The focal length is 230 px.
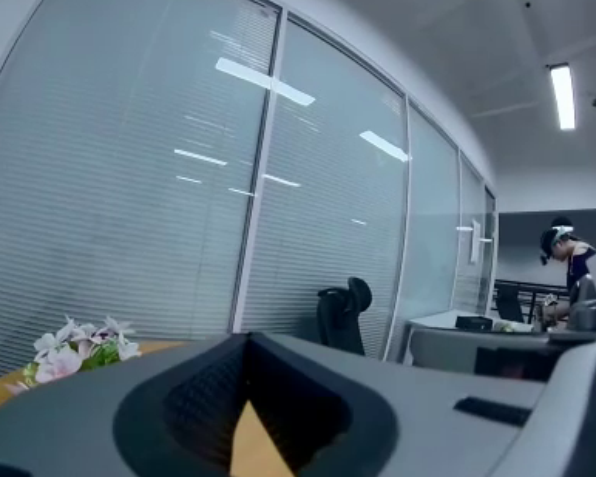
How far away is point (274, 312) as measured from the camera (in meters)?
0.957

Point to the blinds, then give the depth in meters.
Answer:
(119, 184), 0.588 meters

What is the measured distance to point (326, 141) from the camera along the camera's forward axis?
1078 mm

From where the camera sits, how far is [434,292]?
187.1cm

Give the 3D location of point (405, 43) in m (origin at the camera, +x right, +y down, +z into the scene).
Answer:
(0.987, -1.592, 1.588)

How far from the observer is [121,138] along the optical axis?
57.5cm

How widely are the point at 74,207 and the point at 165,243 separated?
1.058 feet

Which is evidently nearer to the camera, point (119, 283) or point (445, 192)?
point (119, 283)

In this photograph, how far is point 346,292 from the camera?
93.6 centimetres

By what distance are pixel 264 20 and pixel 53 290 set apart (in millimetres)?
1434

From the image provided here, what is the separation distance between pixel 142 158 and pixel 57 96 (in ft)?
1.255

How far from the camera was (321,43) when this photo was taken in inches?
41.86

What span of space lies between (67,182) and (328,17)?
5.206 ft

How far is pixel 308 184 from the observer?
102.3 centimetres

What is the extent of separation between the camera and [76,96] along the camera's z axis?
463 millimetres

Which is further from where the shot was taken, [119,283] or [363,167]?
[363,167]

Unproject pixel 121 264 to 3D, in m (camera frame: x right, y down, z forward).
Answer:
(-0.556, 0.093, 0.606)

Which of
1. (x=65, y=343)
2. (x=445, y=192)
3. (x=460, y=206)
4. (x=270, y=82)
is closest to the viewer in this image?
(x=65, y=343)
